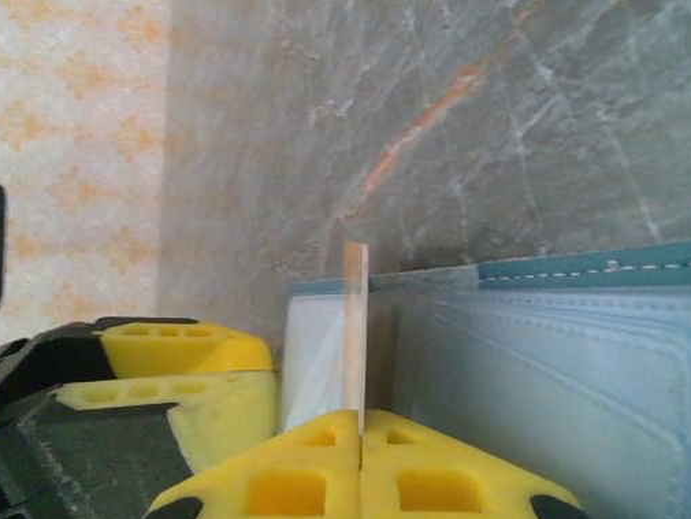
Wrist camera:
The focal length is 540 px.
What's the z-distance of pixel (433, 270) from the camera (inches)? 4.4 in.
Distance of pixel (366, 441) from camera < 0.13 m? Yes
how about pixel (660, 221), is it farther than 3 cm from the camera Yes
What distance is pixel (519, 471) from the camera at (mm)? Somewhere near 70 mm.
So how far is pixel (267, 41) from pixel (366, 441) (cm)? Straight line: 20.4 cm.
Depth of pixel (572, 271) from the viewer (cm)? The depth is 7.9 cm.
